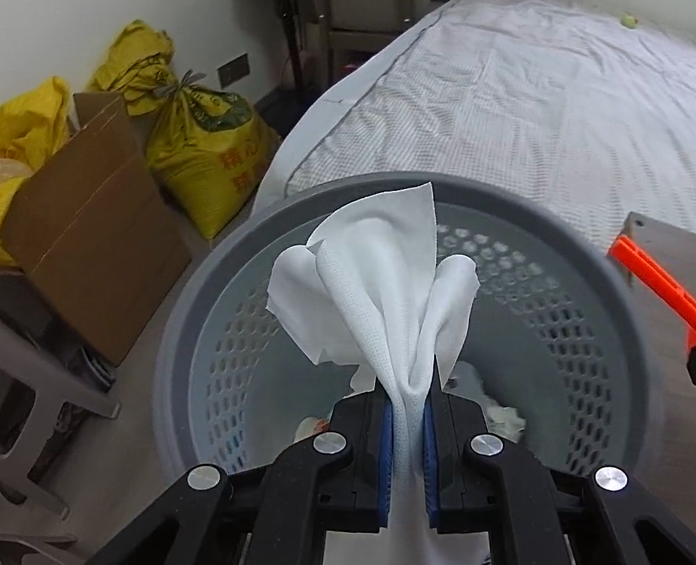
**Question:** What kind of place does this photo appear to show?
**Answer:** It appears to be a room inside a home.

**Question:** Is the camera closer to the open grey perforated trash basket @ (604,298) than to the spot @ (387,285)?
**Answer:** no

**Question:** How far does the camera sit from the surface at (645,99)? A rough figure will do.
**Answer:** about 555 mm

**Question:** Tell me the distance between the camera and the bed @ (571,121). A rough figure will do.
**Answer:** about 504 mm

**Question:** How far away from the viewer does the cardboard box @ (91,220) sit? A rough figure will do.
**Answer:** about 750 mm

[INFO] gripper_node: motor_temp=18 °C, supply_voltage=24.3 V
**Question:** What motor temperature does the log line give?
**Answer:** The log line gives a motor temperature of 18 °C.

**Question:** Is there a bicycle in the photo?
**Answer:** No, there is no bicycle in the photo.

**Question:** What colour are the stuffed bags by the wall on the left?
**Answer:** The bags are yellow.

